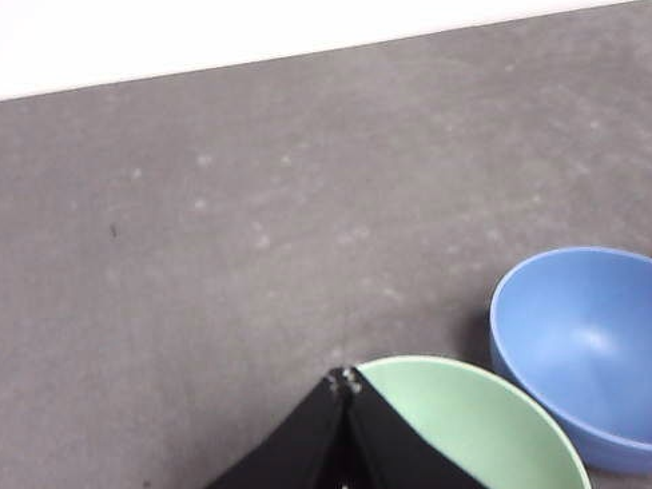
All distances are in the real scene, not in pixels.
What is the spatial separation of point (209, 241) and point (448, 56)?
1.376ft

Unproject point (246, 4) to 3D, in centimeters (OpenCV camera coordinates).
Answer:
(-9.2, -27.7, 71.8)

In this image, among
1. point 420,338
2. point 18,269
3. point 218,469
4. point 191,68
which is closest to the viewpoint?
point 218,469

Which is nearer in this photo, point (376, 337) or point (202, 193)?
point (376, 337)

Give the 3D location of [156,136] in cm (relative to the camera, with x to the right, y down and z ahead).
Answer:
(-17.4, -11.1, 63.7)

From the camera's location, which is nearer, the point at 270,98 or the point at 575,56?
the point at 270,98

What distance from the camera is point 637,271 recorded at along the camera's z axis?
0.402 m

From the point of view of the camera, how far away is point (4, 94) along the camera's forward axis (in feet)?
2.280

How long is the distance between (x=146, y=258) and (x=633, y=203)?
0.426m

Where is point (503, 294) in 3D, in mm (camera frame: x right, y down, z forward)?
(112, 32, 381)

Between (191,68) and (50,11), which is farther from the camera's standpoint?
(191,68)

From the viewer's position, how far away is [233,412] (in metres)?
0.390

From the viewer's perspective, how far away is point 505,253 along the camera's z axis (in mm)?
495

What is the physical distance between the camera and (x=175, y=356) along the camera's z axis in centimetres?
42.4

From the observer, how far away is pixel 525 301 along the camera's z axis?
406 mm

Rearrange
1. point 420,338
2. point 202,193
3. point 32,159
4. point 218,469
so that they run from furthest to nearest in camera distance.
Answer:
point 32,159 > point 202,193 > point 420,338 > point 218,469

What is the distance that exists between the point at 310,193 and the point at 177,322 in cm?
18.1

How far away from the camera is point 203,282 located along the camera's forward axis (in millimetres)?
477

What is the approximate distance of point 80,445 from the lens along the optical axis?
14.76 inches

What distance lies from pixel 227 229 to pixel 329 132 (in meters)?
0.176

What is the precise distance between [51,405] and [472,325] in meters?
0.291

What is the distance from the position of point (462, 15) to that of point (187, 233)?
0.517m

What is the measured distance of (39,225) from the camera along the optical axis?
0.533 m
